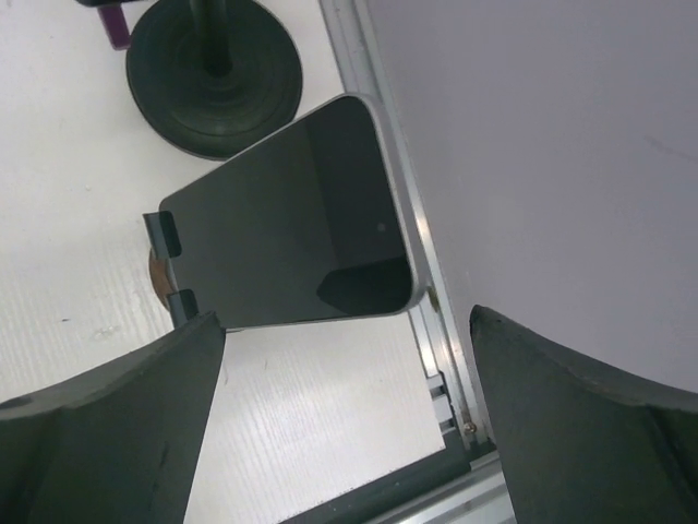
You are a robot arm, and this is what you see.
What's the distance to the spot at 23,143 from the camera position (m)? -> approximately 0.257 m
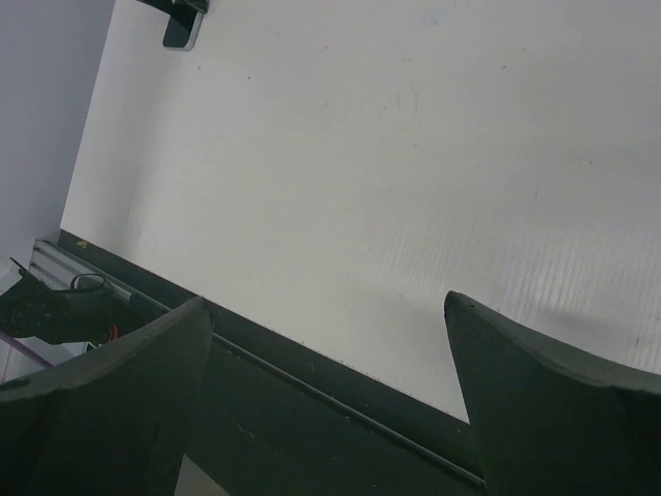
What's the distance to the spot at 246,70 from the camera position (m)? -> approximately 0.460 m
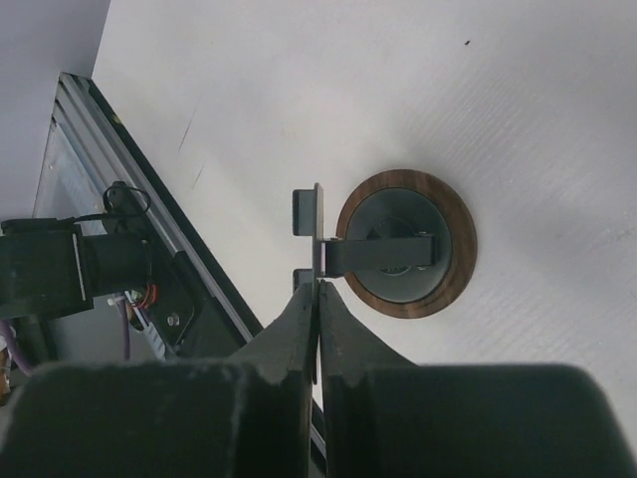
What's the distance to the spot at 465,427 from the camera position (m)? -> approximately 0.030 m
